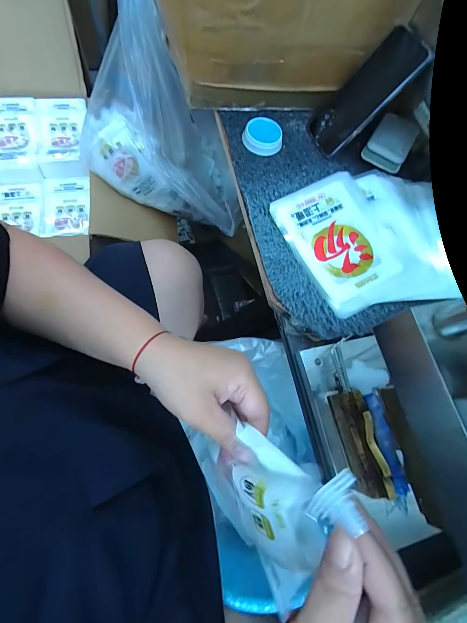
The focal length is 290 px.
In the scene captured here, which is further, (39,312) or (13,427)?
(39,312)

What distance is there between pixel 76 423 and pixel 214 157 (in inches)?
25.79

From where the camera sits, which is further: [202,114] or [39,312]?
[202,114]

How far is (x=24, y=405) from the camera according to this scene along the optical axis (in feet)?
0.771

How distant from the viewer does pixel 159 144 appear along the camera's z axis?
59.4 cm

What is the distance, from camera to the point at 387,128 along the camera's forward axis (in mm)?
461

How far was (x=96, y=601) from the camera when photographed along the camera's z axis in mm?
235

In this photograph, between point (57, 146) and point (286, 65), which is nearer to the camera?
point (286, 65)

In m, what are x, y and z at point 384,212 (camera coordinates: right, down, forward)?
(0.219, -0.144, 0.413)

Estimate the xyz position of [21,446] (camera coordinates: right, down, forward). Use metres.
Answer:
(-0.163, 0.104, 0.220)

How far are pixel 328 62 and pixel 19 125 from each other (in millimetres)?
812

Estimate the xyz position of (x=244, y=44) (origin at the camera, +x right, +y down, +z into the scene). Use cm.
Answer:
(1.5, -35.1, 37.5)

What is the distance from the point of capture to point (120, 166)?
2.092 ft

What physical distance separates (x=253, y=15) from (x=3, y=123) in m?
0.789

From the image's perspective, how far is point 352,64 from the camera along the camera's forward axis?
0.416 m

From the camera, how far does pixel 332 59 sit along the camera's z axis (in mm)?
408

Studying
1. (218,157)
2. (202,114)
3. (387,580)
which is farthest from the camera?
(218,157)

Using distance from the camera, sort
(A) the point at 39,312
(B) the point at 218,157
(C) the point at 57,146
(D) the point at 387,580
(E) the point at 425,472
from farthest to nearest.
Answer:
(C) the point at 57,146, (B) the point at 218,157, (A) the point at 39,312, (E) the point at 425,472, (D) the point at 387,580

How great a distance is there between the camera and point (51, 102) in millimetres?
776

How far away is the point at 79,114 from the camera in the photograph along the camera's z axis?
792mm

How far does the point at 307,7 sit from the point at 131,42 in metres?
0.308

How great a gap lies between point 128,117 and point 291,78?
13.51 inches

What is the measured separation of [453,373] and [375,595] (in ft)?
0.430
